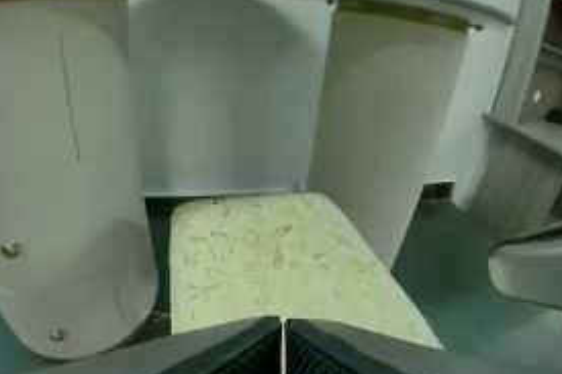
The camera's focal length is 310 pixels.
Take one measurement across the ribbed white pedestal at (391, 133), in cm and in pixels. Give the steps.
True span ~ 24.2 cm
Opposite edges: (320, 113), (434, 145)
Apparent span = sqrt((434 - 320)**2 + (145 - 113)**2) = 118 px
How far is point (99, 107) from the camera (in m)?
0.405
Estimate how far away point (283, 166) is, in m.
1.039
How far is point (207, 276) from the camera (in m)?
0.312
